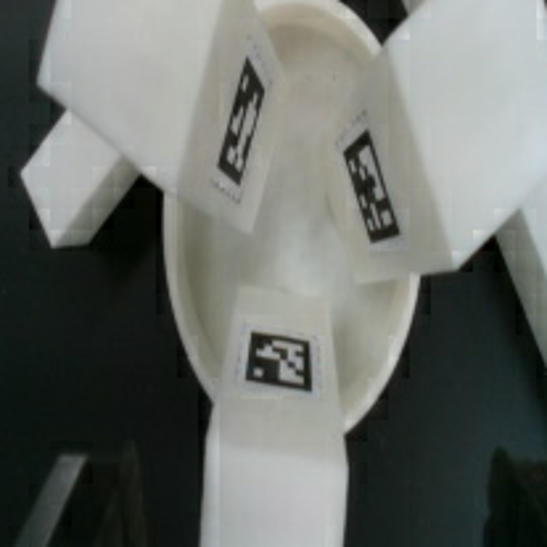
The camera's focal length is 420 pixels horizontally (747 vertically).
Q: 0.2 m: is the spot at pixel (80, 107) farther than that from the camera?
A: No.
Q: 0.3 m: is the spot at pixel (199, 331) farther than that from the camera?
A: No.
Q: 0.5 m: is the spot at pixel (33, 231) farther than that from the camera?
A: No.
